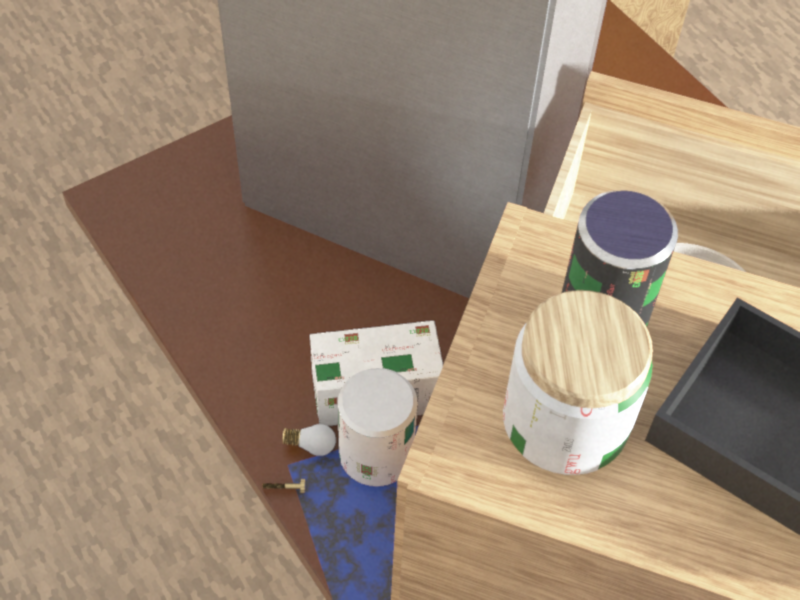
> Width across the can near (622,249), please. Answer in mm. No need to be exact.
64 mm wide.
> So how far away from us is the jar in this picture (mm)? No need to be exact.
760 mm, roughly.
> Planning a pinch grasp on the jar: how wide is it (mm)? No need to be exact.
Just about 85 mm.
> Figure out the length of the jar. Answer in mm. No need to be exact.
I make the jar about 127 mm.
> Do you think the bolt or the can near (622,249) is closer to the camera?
That would be the can.
